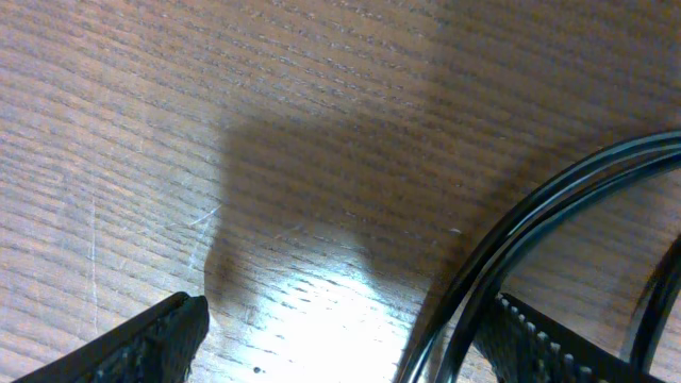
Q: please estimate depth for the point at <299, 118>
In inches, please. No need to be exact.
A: 4 in
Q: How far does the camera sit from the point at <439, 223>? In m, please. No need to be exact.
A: 0.09 m
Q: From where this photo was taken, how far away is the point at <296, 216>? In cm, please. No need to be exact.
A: 10 cm
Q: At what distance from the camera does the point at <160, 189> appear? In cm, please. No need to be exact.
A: 10 cm
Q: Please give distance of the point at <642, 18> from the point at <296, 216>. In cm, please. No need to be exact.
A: 9 cm
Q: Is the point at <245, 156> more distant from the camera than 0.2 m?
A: no
